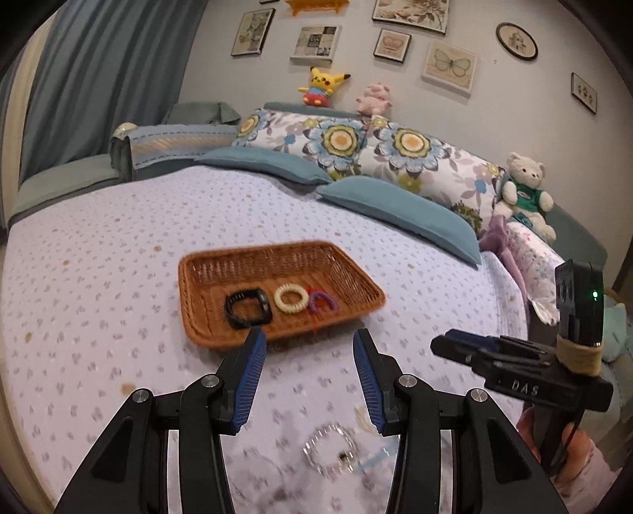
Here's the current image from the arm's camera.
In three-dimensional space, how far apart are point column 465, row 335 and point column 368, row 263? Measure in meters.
~0.421m
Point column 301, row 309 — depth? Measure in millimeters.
~366mm
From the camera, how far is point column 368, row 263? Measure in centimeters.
~60.4cm
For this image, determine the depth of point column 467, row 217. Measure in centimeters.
~83.9cm
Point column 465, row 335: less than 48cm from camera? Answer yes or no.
yes
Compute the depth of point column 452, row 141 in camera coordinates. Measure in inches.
~39.2in
